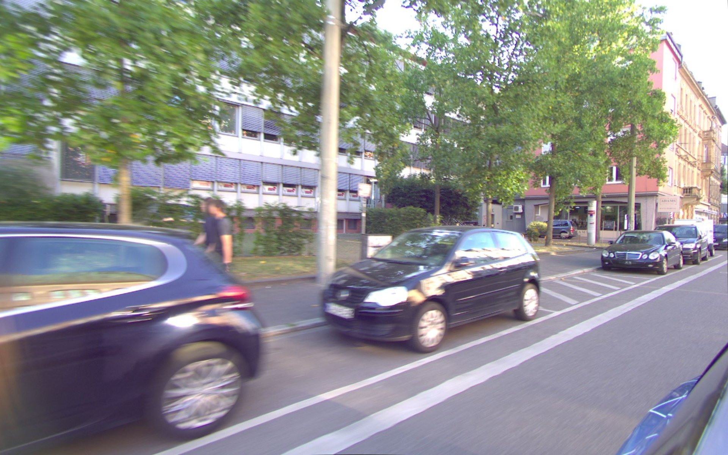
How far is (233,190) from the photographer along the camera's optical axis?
2312 centimetres

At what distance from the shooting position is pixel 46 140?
25.7 ft

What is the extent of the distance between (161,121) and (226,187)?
55.9 feet

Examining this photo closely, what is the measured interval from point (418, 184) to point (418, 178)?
1.62ft

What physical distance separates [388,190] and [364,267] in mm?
17678

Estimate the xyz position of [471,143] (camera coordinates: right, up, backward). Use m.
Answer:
(4.22, 2.87, -14.07)

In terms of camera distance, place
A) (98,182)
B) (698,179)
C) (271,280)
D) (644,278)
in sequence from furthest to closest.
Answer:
1. (698,179)
2. (98,182)
3. (644,278)
4. (271,280)

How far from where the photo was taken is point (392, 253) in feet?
18.1

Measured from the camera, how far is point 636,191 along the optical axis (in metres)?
30.7

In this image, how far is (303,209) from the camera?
42.1 feet

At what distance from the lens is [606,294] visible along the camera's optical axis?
8.12 metres

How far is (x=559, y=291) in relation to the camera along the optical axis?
832cm

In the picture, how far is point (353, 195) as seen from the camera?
29.4 metres

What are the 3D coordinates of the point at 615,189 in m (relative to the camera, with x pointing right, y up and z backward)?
(21.57, 2.75, -31.69)

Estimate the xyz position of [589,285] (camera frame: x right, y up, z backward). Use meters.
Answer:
(5.66, -1.48, -9.26)

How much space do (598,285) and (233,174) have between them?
777 inches

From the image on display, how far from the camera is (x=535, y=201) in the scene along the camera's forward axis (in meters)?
37.0

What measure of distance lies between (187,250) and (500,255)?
440 centimetres

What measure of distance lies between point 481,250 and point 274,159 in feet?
68.6

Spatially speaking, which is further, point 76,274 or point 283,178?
point 283,178

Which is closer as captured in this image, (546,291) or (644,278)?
(546,291)

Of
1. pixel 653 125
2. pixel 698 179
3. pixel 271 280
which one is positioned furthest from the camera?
pixel 698 179

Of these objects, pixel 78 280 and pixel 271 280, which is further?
pixel 271 280
